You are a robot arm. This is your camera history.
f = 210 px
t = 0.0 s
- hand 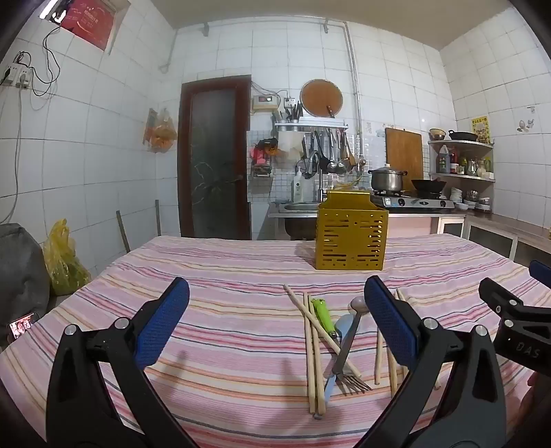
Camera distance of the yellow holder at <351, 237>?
Roughly 0.416 m from the viewpoint.
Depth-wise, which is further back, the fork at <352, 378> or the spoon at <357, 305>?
The spoon is the farther one.
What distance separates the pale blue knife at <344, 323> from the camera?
It's roughly 0.244 m from the lens.
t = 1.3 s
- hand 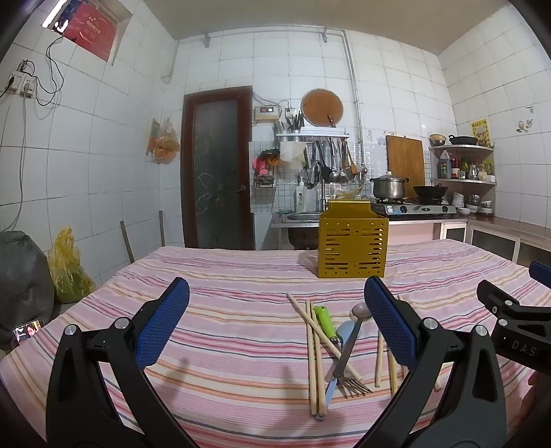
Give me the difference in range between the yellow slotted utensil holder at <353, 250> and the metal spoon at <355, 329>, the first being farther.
Around 0.184 m, I think.
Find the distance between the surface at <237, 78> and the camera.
The depth is 1.609 m.
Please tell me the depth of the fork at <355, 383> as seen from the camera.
About 0.155 m from the camera.
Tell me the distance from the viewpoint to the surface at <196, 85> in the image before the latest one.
It's 1.564 m away.
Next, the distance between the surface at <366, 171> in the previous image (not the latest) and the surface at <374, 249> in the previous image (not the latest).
Roughly 1.431 m.
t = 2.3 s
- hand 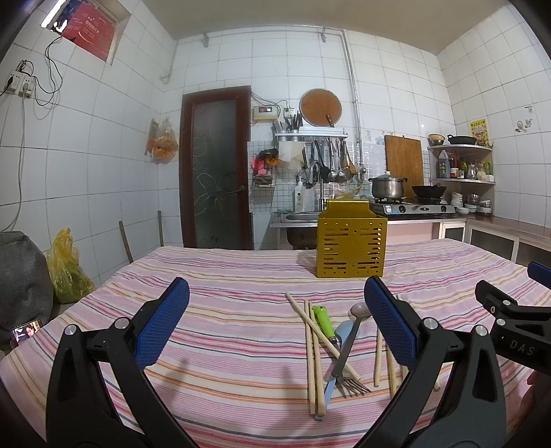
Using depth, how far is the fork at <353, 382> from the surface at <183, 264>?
Roughly 0.461 m.
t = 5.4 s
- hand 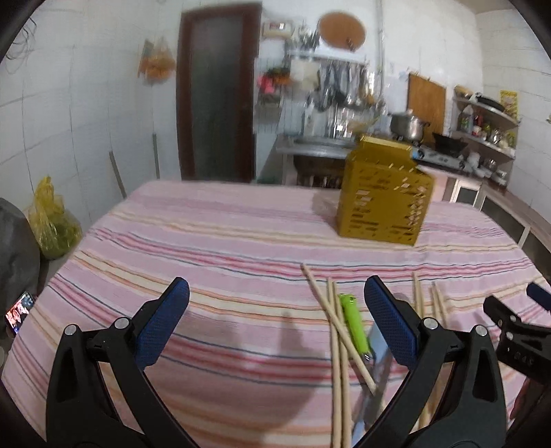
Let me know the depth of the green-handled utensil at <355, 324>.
It's roughly 0.191 m from the lens.
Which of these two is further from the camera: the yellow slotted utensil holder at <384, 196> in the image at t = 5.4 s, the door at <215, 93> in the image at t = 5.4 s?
The door is farther.
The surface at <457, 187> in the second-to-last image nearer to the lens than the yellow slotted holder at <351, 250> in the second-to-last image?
no
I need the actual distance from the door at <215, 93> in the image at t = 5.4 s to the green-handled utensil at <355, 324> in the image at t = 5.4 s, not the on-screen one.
I'd say 1.676 m.
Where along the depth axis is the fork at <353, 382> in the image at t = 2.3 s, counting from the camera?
Maybe 0.157 m.
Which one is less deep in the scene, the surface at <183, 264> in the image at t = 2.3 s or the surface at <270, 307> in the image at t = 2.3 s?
The surface at <270, 307> in the image at t = 2.3 s, I think.
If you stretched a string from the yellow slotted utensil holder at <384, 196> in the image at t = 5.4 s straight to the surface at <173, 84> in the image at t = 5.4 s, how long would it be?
Around 1.749 m, point to point.
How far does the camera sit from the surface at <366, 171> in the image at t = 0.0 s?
1.648 m from the camera.
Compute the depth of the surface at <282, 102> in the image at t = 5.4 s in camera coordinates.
About 1.373 m from the camera.
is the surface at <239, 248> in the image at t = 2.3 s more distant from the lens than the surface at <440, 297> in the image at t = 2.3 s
yes
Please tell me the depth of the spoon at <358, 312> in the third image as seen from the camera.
Somewhere near 0.281 m.
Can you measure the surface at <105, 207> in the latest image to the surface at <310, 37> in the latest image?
Estimated: 1.801 m.
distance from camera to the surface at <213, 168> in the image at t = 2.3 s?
Approximately 1.741 m.
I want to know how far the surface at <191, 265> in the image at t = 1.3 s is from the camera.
Approximately 0.495 m.
